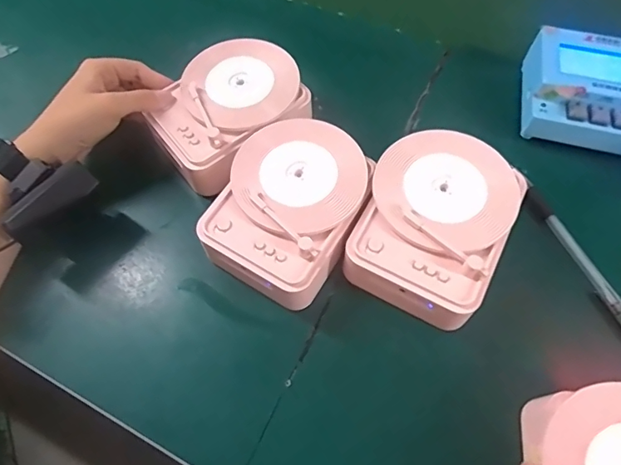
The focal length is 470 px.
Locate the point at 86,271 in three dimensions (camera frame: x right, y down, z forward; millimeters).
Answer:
(-180, 32, 369)

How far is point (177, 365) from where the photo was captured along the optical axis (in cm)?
34.2

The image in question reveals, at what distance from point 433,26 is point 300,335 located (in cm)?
66.3

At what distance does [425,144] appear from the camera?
0.360 metres

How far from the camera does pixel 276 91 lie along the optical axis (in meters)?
0.384

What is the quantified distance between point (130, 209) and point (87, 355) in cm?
12.2

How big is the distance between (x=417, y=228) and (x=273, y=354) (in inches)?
5.40

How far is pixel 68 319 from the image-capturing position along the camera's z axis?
34.9 cm

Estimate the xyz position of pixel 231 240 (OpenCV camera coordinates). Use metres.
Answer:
(-0.057, 0.006, 0.336)

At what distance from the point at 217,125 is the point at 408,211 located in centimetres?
16.6

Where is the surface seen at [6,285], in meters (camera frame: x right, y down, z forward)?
(-0.237, 0.041, 0.355)

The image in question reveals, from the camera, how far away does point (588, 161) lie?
41.3cm

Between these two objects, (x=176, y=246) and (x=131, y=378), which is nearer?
(x=131, y=378)

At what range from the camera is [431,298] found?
31.9 centimetres

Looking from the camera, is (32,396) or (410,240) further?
(32,396)

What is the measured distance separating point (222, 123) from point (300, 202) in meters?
0.097

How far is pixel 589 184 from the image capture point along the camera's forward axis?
1.316 feet

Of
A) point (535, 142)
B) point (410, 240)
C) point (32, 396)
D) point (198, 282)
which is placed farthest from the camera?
point (32, 396)

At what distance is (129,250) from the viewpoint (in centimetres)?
37.9

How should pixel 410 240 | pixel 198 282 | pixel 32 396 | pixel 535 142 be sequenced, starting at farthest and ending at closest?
pixel 32 396 > pixel 535 142 > pixel 198 282 > pixel 410 240

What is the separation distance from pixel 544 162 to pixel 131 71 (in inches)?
14.44

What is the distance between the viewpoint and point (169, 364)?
343 mm

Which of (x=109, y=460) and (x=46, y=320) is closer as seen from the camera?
(x=46, y=320)
